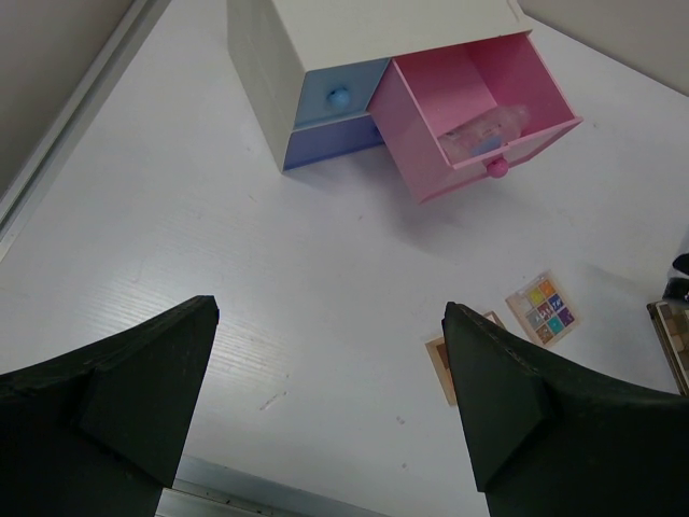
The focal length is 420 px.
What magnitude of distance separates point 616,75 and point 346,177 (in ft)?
1.626

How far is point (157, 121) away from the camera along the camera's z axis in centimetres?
43.6

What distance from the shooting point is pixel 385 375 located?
418 mm

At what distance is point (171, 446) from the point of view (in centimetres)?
11.5

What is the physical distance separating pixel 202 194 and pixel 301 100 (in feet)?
0.497

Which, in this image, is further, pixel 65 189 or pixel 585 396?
pixel 65 189

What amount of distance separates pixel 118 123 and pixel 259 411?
31.8 cm

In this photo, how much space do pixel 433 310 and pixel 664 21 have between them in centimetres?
56.6

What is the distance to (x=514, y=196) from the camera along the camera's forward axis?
0.522 meters

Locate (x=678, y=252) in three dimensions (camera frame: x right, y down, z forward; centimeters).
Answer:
(45.2, -1.3, 56.5)

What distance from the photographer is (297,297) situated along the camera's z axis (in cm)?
41.8

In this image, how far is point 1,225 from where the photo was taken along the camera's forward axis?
37.5cm

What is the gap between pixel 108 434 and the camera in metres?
0.084

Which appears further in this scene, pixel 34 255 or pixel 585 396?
pixel 34 255

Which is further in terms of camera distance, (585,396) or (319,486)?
(319,486)

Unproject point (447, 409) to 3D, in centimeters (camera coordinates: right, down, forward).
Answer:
(10.3, 14.8, 42.4)

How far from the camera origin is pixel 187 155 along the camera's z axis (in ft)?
1.420

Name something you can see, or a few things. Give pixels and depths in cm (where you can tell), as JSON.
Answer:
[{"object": "clear tube", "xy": [484, 129]}, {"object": "blue drawer", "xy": [336, 99], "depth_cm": 35.0}]
